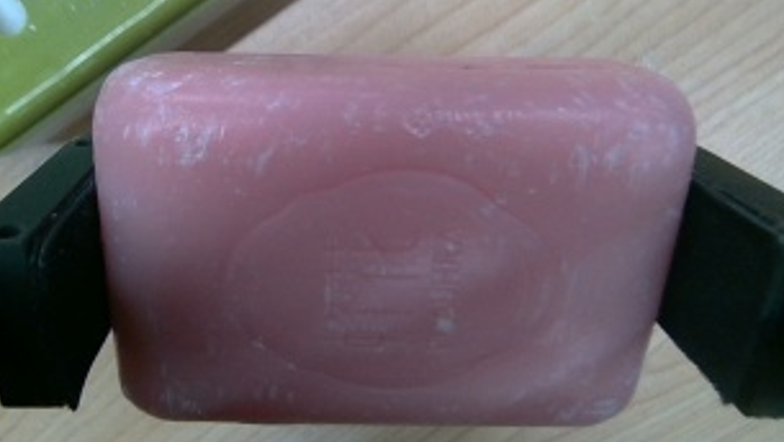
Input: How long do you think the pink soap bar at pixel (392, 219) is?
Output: It's 3.0 inches long.
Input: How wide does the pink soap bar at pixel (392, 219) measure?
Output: Probably around 2.0 inches.
